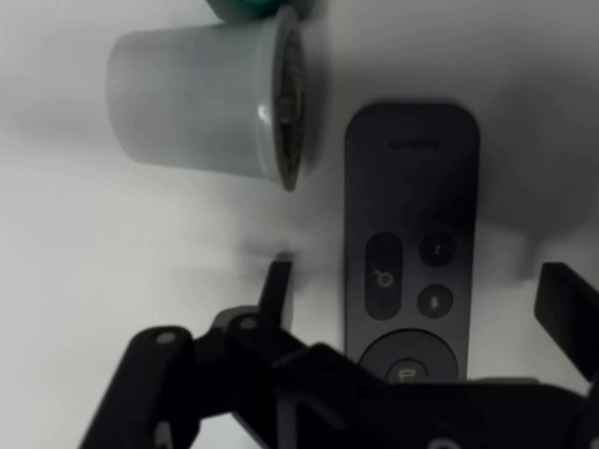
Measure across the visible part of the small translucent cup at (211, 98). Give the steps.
Actual span ≈ 5.8 cm
Edge pixels: (106, 98), (305, 98)
Span in pixels = 305 - 106 = 199 px
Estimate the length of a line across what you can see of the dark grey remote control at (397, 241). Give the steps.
Actual span ≈ 4.7 cm
Edge pixels: (344, 241), (473, 242)
Span in pixels = √((473 - 344)² + (242 - 241)²) = 129 px
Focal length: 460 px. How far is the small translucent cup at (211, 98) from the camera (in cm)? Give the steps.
Depth = focal length · actual span / span in pixels = 460 · 5.8 / 199 = 13.4 cm
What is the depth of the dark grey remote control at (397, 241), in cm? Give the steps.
Depth = focal length · actual span / span in pixels = 460 · 4.7 / 129 = 16.8 cm
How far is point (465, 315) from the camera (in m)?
0.17
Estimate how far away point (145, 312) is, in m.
0.17
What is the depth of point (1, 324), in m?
0.17
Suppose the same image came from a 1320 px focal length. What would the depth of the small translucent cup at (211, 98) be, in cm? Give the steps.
Depth = focal length · actual span / span in pixels = 1320 · 5.8 / 199 = 38.5 cm
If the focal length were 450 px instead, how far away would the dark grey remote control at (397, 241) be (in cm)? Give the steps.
Depth = focal length · actual span / span in pixels = 450 · 4.7 / 129 = 16.4 cm
